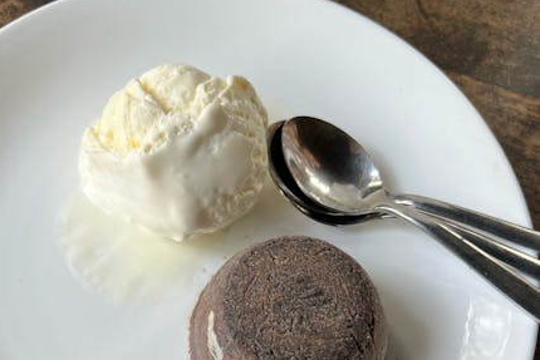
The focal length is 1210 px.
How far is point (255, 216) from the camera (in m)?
0.48
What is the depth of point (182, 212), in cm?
45.5
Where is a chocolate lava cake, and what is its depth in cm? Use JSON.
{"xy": [288, 339], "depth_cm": 42.1}
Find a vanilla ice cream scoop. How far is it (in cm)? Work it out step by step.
Position in the image: (177, 151)
Opposite edges: (82, 178), (265, 128)
Size in the image = sqrt((265 - 82)^2 + (178 - 128)^2) = 190 px
Actual size ≈ 7.2 cm
Depth = focal length * actual size / size in the image = 1210 * 7.2 / 190 = 45.9 cm
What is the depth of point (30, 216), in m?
0.48
